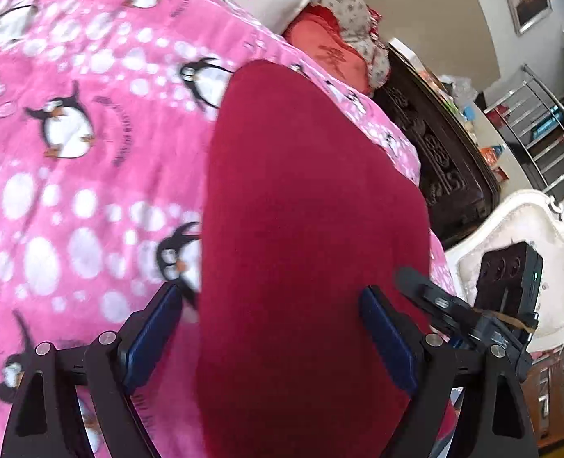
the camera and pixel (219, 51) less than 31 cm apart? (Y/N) Y
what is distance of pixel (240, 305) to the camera About 10.7 cm from the camera.
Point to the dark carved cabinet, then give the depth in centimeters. (438, 152), 94.0 cm
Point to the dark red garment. (307, 242)
